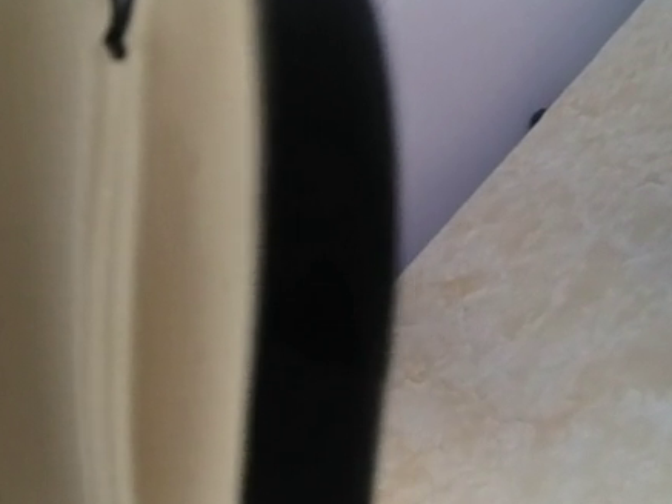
Depth of the spot at pixel (520, 332) from the viewer? -> 21.7 inches.
Between the spot at pixel (637, 83) and the spot at pixel (585, 49), what's closest to the camera? -> The spot at pixel (637, 83).
Give me the range from the camera to the spot at pixel (546, 328). -> 21.1 inches.
Would you say the spot at pixel (557, 423) sits under 14 inches away from the camera? (Y/N) -> N.
Give an estimate of the distance between the spot at pixel (557, 423) and the spot at pixel (585, 49). -> 18.5 inches.
Is it more than 50 inches from the camera to the spot at pixel (574, 231)? (Y/N) -> N.
Tell me the distance from the viewpoint to the spot at pixel (634, 401). -> 17.1 inches.
